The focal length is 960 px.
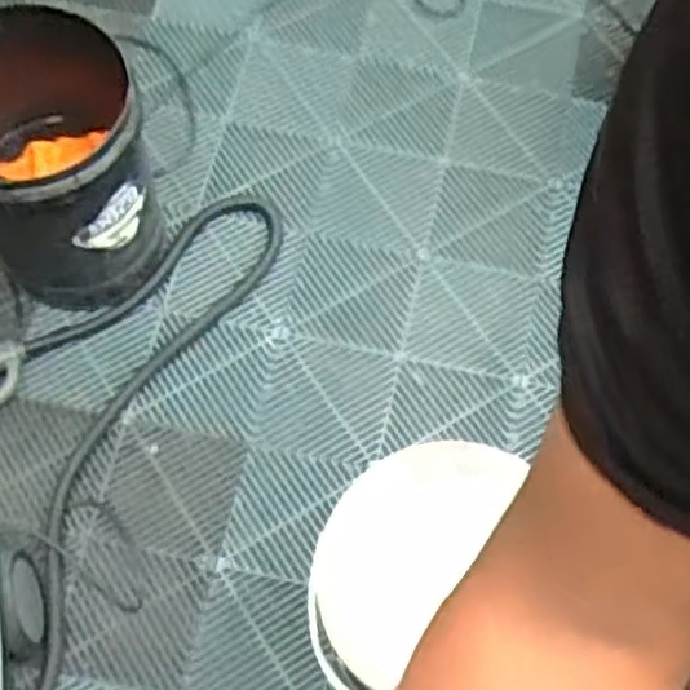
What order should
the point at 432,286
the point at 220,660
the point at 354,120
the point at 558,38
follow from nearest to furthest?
1. the point at 220,660
2. the point at 432,286
3. the point at 354,120
4. the point at 558,38

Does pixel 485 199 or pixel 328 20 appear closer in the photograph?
pixel 485 199

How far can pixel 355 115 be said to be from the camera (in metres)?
1.949

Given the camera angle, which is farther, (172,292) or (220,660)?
(172,292)

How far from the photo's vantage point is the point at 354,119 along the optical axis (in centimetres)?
194.9

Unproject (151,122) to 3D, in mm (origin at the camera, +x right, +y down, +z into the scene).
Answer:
(-357, -408, 1881)

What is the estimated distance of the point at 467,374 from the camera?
160.2cm

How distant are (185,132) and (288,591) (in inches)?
36.52

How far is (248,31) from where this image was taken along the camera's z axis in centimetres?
210.1

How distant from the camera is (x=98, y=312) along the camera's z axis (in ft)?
5.391

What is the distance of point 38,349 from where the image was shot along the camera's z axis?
5.188 feet

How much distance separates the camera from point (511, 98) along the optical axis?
82.05 inches

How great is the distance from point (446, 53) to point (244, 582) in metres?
1.205

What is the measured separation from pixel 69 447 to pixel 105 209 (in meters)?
0.374

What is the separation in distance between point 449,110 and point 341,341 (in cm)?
62.1

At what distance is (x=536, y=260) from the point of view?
1.747 metres

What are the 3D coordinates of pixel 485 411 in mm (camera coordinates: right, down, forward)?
(230, 110, 1565)

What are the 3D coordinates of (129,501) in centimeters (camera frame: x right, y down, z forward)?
(-32.9, 24.2, 147.9)

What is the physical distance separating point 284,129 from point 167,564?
0.912 m

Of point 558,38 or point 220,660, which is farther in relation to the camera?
point 558,38

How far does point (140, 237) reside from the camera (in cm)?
156.3

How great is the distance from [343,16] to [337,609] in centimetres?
141.6

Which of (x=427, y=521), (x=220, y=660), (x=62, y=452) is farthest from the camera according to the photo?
(x=62, y=452)
